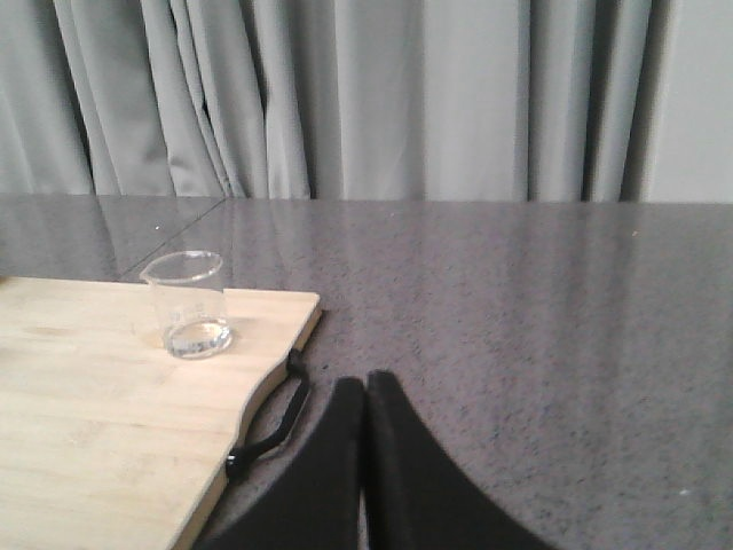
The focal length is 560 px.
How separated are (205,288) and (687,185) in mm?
613

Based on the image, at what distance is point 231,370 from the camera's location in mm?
357

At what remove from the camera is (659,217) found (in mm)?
655

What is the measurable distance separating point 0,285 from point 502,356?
1.407ft

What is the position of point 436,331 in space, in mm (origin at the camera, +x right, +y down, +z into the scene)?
(51, 53, 430)

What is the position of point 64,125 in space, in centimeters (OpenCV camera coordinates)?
(-43.4, -19.4, 80.2)

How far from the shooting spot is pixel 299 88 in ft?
2.408

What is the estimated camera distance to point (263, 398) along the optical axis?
13.86 inches

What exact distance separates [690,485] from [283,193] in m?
0.614

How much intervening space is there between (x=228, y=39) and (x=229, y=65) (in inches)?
1.24

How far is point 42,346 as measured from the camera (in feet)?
1.296

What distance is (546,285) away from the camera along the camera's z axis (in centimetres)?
49.9

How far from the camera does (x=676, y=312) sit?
1.462 ft

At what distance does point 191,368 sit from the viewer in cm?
36.2

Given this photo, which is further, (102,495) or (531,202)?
(531,202)

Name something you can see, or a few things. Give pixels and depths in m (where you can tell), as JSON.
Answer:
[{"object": "beaker", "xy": [189, 303]}, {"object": "black strap handle", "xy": [283, 430], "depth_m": 0.313}]

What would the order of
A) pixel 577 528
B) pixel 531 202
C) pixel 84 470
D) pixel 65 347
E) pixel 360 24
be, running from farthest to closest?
1. pixel 531 202
2. pixel 360 24
3. pixel 65 347
4. pixel 84 470
5. pixel 577 528

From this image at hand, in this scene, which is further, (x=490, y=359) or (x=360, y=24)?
(x=360, y=24)
